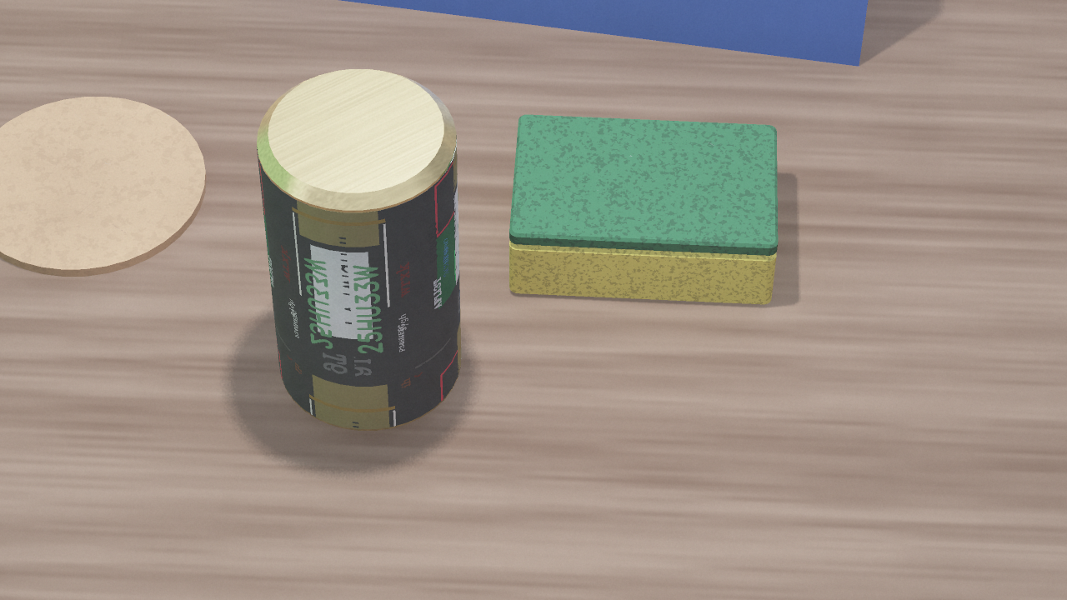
the coaster at [95, 186] ↔ the sponge at [644, 209] distance: 8 inches
the spot at [153, 188] depth: 39 inches
line length the can at [363, 247] to the spot at [40, 188]: 8 inches
sensor-to-can at [363, 247] distance: 33 inches
Euclidean the spot at [127, 312]–the spot at [284, 119]: 6 inches
